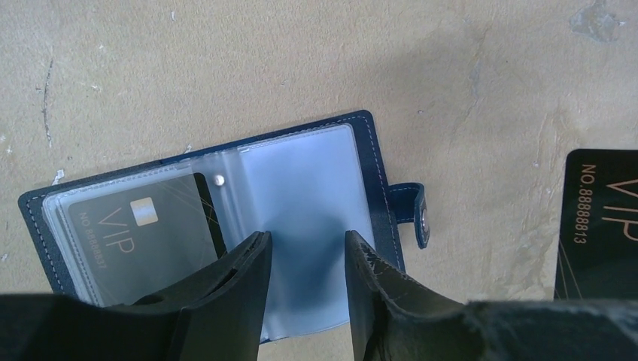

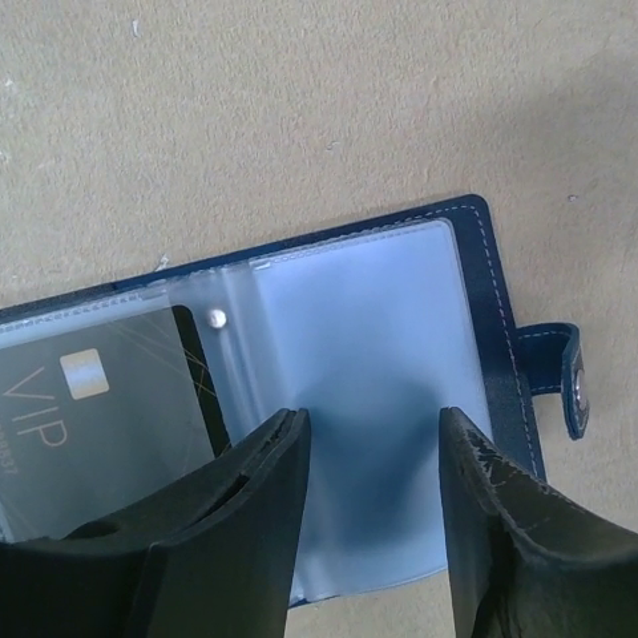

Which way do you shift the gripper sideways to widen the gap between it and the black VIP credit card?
Right.
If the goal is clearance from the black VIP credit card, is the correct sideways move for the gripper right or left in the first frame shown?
Right.
